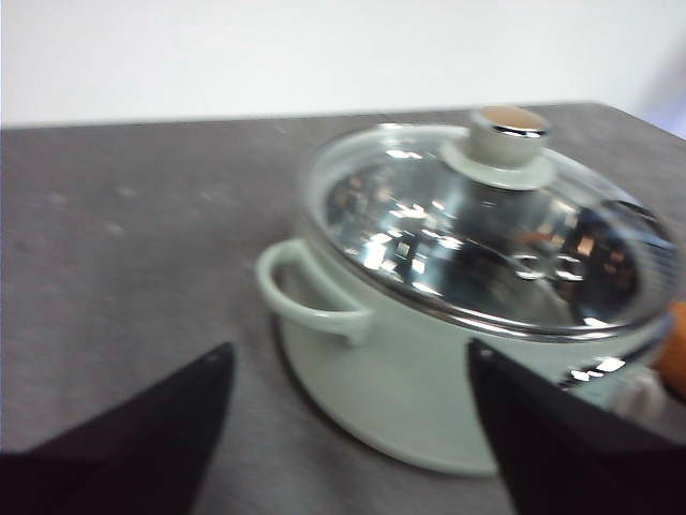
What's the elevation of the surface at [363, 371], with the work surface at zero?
It's 7.9 centimeters up.
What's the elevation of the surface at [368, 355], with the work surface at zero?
Its height is 9.2 centimeters.
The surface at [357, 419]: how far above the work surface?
It's 4.0 centimeters up.
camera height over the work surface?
The camera is at 28.4 centimeters.
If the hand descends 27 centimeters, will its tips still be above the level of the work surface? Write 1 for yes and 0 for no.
0.
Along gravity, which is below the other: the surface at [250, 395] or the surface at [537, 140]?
The surface at [250, 395] is lower.
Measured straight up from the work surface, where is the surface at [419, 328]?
It's 12.5 centimeters up.
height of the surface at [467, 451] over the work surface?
It's 5.2 centimeters up.
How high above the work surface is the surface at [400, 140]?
It's 13.9 centimeters up.
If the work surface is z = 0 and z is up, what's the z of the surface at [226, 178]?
It's 0.0 centimeters up.
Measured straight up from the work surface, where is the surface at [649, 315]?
It's 13.6 centimeters up.
